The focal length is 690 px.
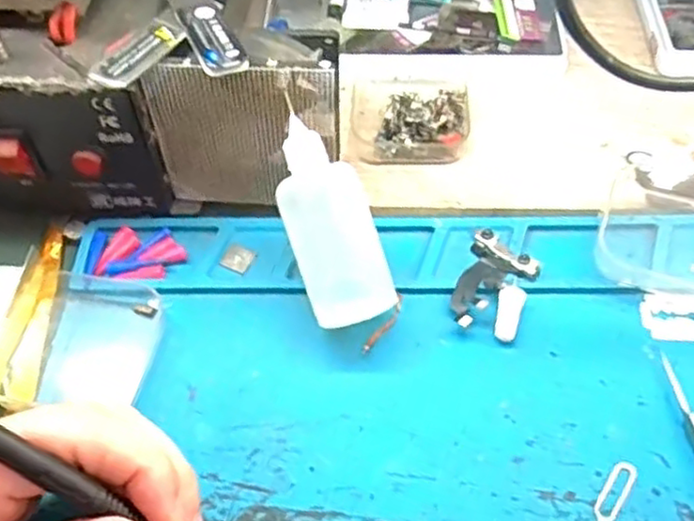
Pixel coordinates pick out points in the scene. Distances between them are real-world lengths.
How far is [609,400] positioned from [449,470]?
0.241 ft

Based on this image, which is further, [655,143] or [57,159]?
[655,143]

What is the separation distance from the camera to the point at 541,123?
1.231 ft

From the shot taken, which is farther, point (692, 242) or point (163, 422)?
point (692, 242)

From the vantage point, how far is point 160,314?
0.307m

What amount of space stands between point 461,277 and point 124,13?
18.9 cm

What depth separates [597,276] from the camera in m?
0.311

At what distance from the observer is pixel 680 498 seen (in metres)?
0.257

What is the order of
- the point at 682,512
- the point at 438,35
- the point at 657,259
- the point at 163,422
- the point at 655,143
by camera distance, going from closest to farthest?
the point at 682,512, the point at 163,422, the point at 657,259, the point at 655,143, the point at 438,35

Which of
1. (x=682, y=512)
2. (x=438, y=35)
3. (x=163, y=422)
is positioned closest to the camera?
(x=682, y=512)

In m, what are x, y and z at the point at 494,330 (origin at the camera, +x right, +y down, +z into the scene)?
(0.063, 0.030, 0.298)

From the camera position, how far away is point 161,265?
1.060 ft

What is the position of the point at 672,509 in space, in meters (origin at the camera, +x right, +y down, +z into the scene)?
(0.120, 0.091, 0.255)

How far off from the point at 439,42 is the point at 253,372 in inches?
9.18

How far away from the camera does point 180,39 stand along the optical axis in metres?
0.280

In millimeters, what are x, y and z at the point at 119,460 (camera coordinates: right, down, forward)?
(-65, 57, 197)

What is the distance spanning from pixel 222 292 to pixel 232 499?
94 mm

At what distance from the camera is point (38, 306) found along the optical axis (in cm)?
31.1

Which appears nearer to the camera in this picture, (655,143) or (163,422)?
(163,422)

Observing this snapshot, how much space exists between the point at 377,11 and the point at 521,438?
27.9cm

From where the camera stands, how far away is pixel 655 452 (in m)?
0.269

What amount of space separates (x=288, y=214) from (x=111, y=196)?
0.100m

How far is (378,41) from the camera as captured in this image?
1.371 feet
